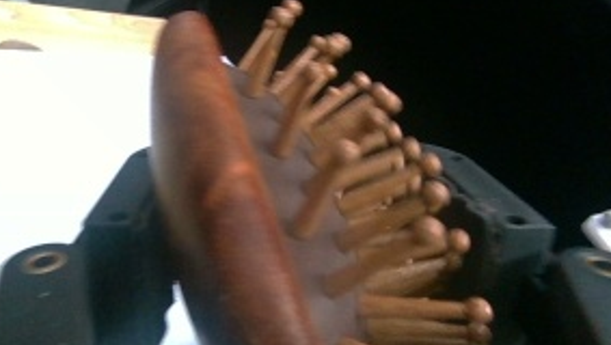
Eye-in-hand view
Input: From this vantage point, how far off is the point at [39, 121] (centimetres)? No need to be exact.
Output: 33 cm
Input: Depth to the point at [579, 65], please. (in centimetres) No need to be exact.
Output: 96 cm
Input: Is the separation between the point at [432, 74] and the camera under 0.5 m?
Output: No
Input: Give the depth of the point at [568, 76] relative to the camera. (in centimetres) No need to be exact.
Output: 98 cm
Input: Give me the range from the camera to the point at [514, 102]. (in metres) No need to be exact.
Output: 1.03 m
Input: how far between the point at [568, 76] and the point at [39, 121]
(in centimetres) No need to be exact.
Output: 97 cm
